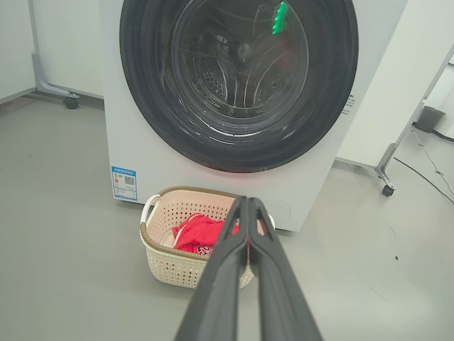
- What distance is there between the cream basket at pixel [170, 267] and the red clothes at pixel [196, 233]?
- The distance is about 0.096m.
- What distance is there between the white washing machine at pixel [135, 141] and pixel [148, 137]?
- The distance is about 0.035m.
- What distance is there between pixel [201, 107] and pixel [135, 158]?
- The distance is about 0.220m.
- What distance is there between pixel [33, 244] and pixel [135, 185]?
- The distance is about 0.243m.
